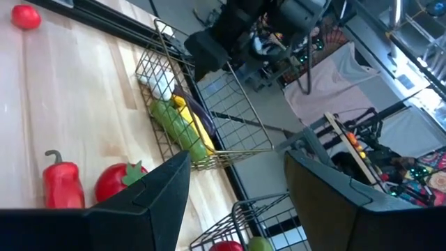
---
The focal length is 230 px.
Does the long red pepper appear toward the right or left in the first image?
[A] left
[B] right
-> A
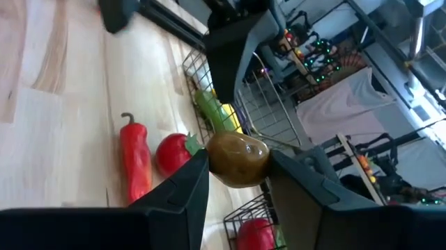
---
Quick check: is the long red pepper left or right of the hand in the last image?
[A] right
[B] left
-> B
